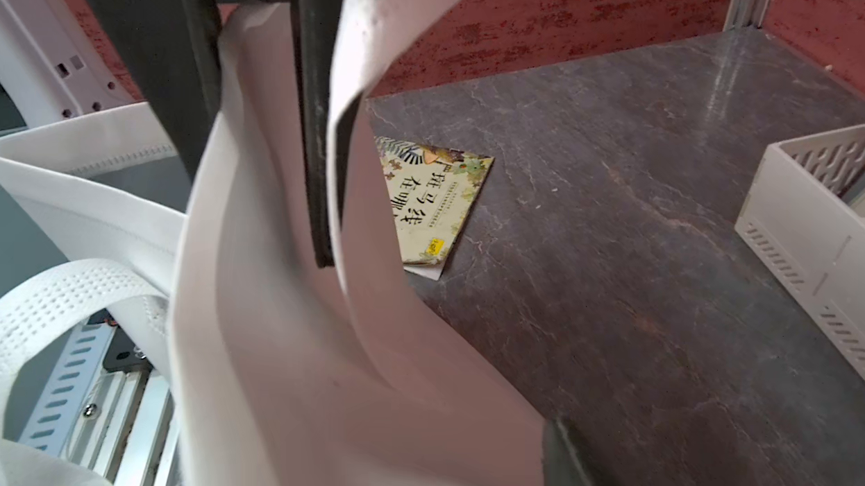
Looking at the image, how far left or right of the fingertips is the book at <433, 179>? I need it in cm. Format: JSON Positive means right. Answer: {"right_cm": 0.3}
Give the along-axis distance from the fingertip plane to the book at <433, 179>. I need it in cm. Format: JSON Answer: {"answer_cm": 39.6}
